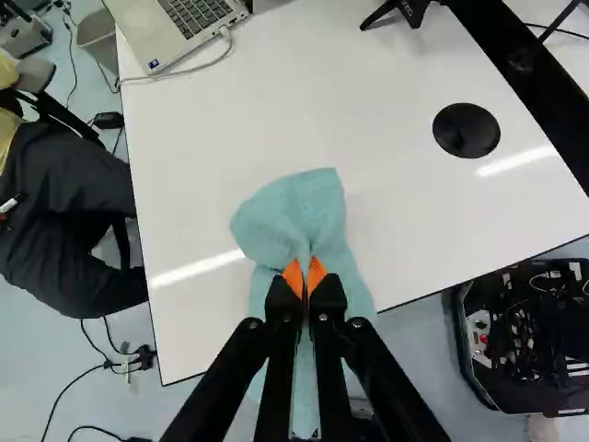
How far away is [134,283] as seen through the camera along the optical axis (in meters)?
0.698

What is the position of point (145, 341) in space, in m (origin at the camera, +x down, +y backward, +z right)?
(0.552, -1.079, -0.781)

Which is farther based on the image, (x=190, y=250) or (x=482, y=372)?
(x=482, y=372)

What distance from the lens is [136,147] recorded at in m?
0.362

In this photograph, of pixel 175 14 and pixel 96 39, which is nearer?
pixel 175 14

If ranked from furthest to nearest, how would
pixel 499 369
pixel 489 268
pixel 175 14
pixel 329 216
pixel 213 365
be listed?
pixel 499 369 > pixel 175 14 > pixel 489 268 > pixel 329 216 > pixel 213 365

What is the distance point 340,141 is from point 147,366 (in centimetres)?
132.2

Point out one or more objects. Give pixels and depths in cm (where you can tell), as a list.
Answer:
- black disc [467, 131]: 30.7 cm
- table [397, 239]: 28.7 cm
- green towel [299, 207]

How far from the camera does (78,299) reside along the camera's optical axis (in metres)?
0.573

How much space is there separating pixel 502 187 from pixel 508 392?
35.26 inches

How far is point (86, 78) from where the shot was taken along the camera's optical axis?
60.85 inches

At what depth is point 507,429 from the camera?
82.7 centimetres

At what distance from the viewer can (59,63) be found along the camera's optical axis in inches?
64.19

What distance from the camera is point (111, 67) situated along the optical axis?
124.0 cm

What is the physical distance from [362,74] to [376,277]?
1.048 feet

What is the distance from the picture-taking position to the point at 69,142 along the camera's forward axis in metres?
0.615

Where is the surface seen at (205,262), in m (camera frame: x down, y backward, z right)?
(0.046, -0.306, -0.136)

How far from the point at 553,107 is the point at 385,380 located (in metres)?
0.497
